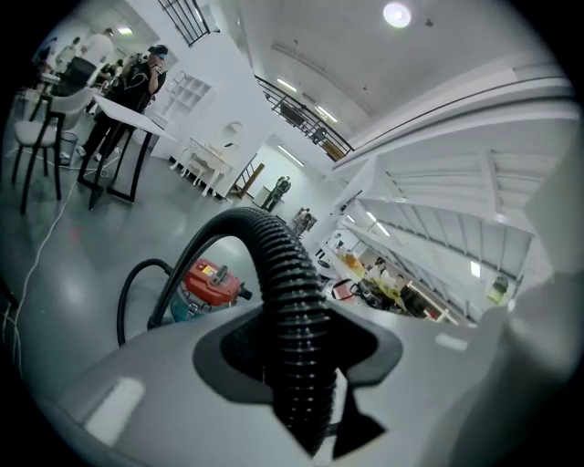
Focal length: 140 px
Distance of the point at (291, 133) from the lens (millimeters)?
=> 3929 mm.
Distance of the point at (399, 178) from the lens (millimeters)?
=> 2217 mm.
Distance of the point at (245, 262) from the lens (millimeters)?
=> 1629 mm.
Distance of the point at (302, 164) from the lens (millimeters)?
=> 5020 mm.
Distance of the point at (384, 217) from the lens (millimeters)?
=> 1704 mm.
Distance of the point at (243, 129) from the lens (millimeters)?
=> 2378 mm.
